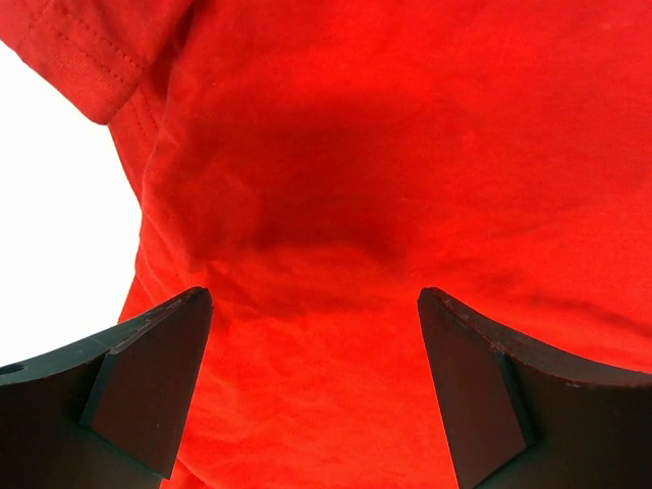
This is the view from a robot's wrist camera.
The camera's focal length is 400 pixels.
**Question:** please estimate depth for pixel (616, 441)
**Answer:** About 2.1 inches.

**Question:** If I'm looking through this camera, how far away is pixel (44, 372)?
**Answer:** Its depth is about 2.8 inches.

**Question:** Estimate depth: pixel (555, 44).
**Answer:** 5.1 inches, roughly.

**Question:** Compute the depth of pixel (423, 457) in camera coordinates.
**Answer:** 8.8 inches, roughly.

